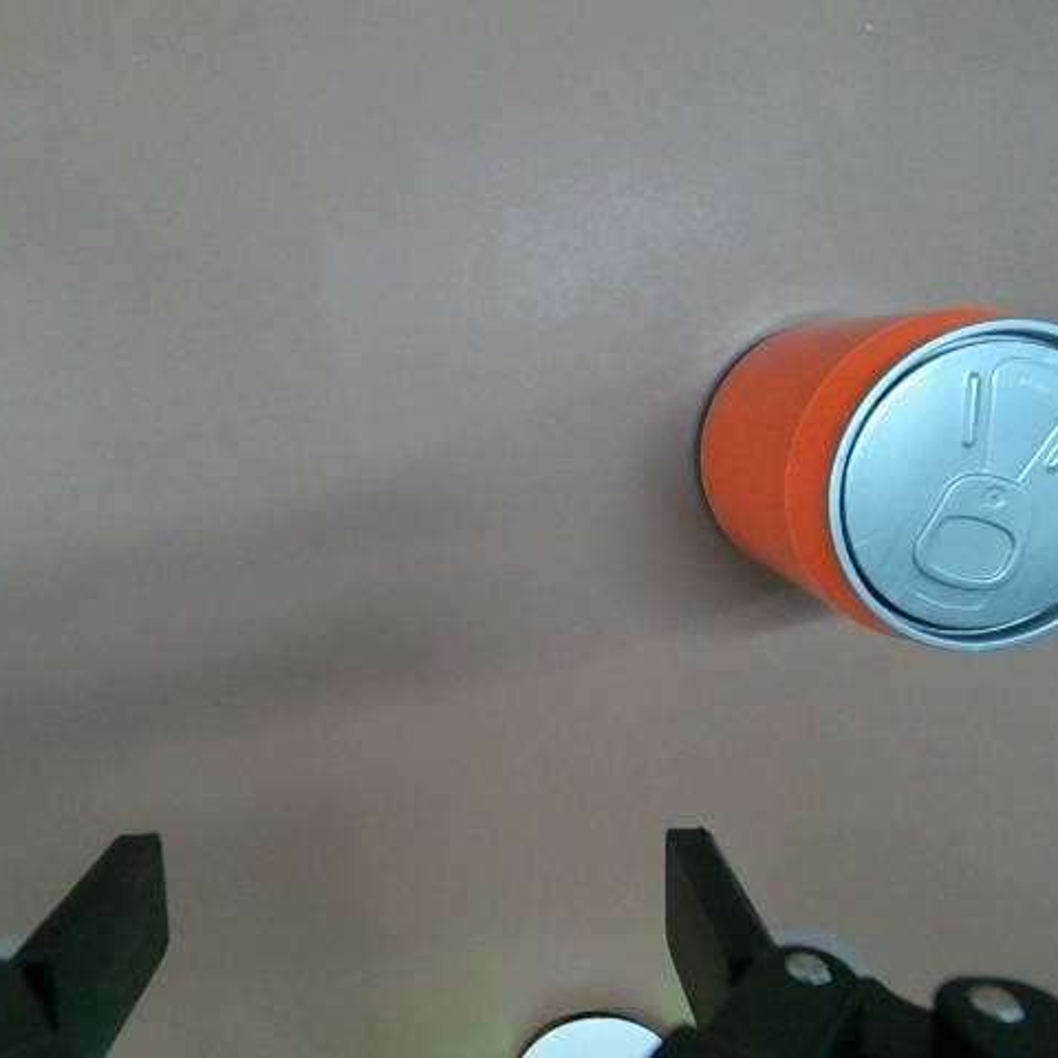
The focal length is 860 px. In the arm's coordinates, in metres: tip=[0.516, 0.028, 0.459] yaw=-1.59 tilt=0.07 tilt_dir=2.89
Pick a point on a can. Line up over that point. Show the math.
Can: pixel (931, 472)
Spot straight below the gripper: (462, 496)
Gap right in the picture ≈ 0.234 m
Gap up in the picture ≈ 0.039 m
Picture right, in the arm's axes = (cos(yaw), sin(yaw)) = (cos(-1.59), sin(-1.59)) = (-0.019, -1.000)
Picture up, in the arm's axes = (-sin(yaw), cos(yaw)) = (1.000, -0.019)
Move = gap right × picture right + gap up × picture up = 0.234 × (-0.019, -1.000) + 0.039 × (1.000, -0.019) = (0.035, -0.235) m
Target = tip + move = (0.516, 0.028) + (0.035, -0.235) = (0.551, -0.207) m
Distance to move = √(0.035² + (-0.235)²) = 0.238 m
Lined up before moving (within 0.02 m)? 0.238 ≥ 0.02, so no
